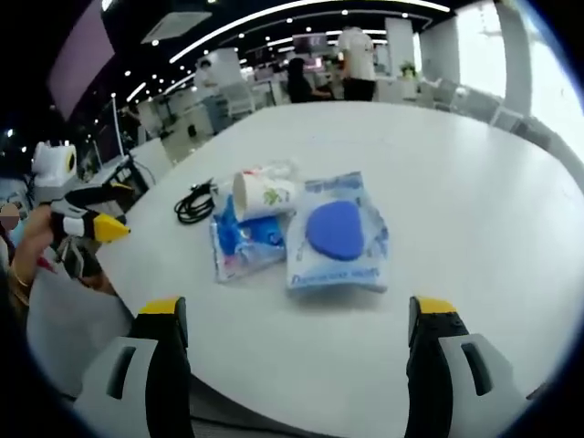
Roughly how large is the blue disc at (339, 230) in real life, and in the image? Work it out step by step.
True span ≈ 7.2 cm
Opposite edges: (306, 230), (361, 230)
Span in the image = 361 − 306 = 55 px
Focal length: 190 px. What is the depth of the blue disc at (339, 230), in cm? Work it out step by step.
Depth = focal length × true span ÷ span in the image = 190 × 7.2 ÷ 55 = 24.9 cm
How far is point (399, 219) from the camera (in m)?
0.259
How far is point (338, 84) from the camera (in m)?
2.481
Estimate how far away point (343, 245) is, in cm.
22.5
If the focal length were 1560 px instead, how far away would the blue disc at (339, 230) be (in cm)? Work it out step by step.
Depth = focal length × true span ÷ span in the image = 1560 × 7.2 ÷ 55 = 204.2 cm
